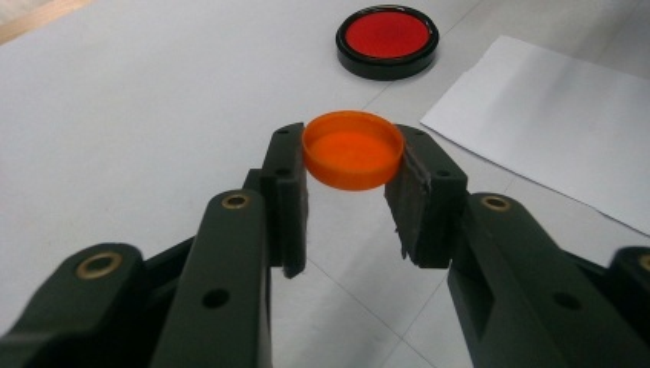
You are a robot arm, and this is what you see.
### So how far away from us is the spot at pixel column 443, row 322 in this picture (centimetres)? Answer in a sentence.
The spot at pixel column 443, row 322 lies at roughly 13.1 cm from the camera.

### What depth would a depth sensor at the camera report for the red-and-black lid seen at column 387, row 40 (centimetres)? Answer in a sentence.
The distance from the camera to the red-and-black lid seen at column 387, row 40 comes out to 21.9 cm.

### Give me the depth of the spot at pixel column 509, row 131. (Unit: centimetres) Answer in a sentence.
From the lens, the spot at pixel column 509, row 131 is about 18.2 cm away.

